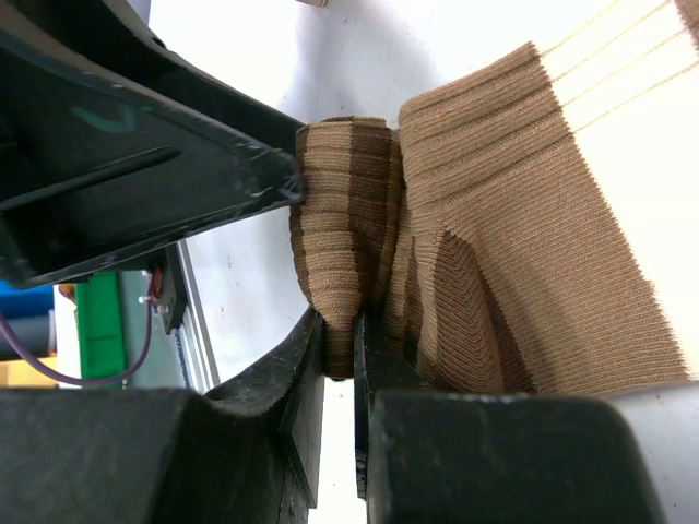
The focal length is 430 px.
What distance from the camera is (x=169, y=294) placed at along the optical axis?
0.415 m

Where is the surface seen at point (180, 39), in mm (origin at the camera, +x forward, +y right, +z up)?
(391, -164, 203)

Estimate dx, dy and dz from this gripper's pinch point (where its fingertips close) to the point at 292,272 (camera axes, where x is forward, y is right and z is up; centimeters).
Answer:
(6.7, -2.8, 1.2)

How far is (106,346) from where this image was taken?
2.404 ft

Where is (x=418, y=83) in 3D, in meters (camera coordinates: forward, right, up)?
(0.136, 0.019, 0.056)

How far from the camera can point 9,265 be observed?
0.389ft

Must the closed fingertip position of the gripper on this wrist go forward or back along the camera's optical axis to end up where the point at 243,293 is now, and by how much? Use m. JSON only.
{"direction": "forward", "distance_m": 0.129}

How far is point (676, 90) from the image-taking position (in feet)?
0.259

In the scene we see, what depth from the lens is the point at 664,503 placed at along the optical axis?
0.274 feet

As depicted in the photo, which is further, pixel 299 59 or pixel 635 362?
pixel 299 59

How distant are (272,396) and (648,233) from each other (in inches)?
3.07

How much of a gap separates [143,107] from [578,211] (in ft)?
0.370

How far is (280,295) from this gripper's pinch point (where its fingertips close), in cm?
8.9

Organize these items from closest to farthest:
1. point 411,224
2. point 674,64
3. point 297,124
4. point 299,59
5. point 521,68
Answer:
point 674,64 < point 521,68 < point 411,224 < point 297,124 < point 299,59

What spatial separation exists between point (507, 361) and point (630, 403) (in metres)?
0.029

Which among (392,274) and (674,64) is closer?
(674,64)

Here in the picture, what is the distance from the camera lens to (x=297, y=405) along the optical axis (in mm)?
65

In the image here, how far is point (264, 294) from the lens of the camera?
24.8 centimetres

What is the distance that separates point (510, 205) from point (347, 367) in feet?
0.188

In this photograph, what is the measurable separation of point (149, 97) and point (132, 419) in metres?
0.106

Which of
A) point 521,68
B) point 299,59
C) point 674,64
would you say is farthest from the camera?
point 299,59

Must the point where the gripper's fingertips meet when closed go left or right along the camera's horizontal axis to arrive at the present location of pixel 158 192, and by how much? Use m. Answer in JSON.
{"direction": "left", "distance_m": 0.053}

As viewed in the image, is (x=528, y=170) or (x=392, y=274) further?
(x=392, y=274)

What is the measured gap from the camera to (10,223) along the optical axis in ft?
0.380

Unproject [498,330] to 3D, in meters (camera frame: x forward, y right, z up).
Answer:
(0.113, 0.037, -0.019)

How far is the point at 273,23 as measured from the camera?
224 millimetres

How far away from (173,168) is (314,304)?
2.22 inches
